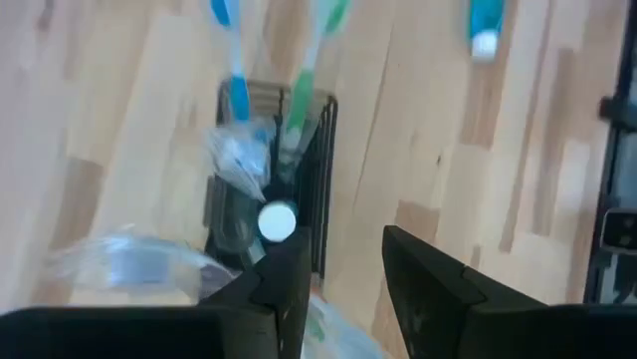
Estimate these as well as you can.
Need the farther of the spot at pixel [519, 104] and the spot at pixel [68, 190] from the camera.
The spot at pixel [519, 104] sits farther back.

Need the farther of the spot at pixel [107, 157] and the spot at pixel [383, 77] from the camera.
The spot at pixel [383, 77] sits farther back.

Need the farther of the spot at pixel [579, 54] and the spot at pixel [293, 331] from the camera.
The spot at pixel [579, 54] sits farther back.

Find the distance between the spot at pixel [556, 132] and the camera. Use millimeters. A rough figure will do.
353 mm.

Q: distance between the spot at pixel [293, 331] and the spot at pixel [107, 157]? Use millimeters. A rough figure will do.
274 mm or so.

